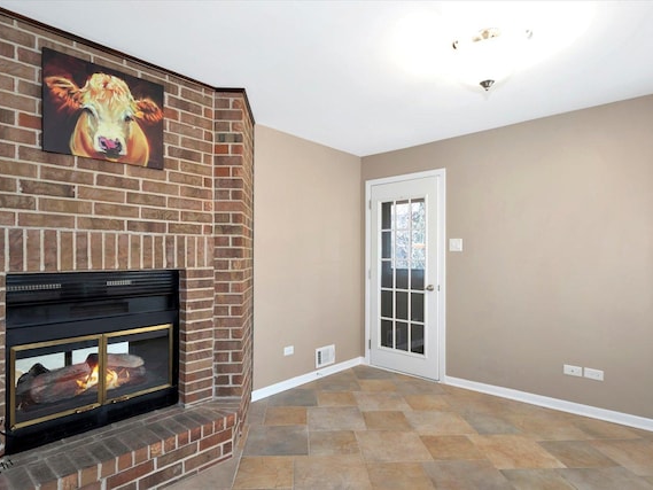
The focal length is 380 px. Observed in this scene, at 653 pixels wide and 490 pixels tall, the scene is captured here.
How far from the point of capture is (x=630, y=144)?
2.90m

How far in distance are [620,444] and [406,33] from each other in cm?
296

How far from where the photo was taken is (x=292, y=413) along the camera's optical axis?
9.91 feet

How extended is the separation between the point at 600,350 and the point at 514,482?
143cm

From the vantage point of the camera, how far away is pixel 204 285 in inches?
101

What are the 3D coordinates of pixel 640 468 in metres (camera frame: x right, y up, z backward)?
(1.87, -1.34, -2.33)

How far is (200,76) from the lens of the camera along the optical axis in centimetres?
248

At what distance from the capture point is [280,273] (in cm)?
353

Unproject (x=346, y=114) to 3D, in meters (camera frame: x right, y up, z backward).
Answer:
(0.16, 1.09, -3.17)

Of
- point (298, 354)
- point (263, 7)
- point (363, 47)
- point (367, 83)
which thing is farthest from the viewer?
point (298, 354)

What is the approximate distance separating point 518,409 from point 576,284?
113 cm

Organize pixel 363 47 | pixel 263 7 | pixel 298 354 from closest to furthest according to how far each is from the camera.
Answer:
pixel 263 7
pixel 363 47
pixel 298 354

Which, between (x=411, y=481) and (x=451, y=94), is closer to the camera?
(x=411, y=481)

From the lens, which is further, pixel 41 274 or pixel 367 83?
pixel 367 83

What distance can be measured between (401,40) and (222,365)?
2.33 metres

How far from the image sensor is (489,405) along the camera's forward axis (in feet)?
10.6

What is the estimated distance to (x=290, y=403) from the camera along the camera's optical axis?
323 centimetres

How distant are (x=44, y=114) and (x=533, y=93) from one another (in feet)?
10.1

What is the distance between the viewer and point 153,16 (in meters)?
1.83

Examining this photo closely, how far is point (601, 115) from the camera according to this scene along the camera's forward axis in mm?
3024

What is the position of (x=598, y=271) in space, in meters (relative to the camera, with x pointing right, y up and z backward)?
(2.11, -0.21, -3.02)

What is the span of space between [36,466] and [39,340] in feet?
1.95

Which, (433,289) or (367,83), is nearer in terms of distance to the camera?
(367,83)
